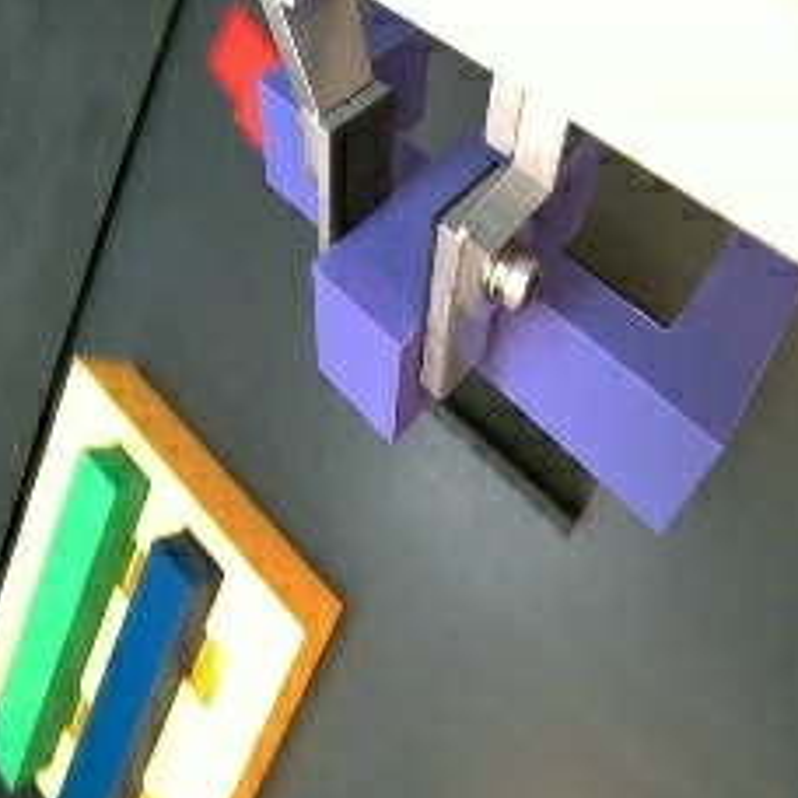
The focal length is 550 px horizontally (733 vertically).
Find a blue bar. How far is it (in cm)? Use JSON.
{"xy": [134, 705], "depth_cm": 33.9}
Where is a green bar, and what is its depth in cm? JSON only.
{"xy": [71, 607], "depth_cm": 36.1}
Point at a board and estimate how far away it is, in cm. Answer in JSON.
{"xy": [260, 656], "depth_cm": 33.1}
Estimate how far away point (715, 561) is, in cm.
27.9
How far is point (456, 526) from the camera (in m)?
0.335
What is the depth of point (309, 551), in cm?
37.8
